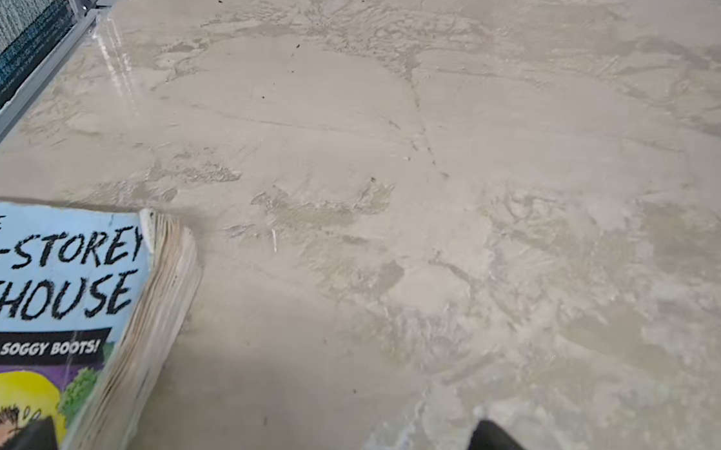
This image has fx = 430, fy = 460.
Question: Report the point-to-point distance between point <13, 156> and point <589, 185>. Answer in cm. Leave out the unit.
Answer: 30.0

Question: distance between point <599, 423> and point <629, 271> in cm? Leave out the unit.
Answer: 6.3

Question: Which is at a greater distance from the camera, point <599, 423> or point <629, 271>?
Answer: point <629, 271>

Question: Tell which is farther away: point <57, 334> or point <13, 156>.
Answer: point <13, 156>

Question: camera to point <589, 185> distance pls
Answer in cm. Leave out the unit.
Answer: 23.0

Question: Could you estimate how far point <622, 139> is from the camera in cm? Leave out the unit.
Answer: 24.8

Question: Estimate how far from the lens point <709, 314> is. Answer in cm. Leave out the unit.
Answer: 20.2

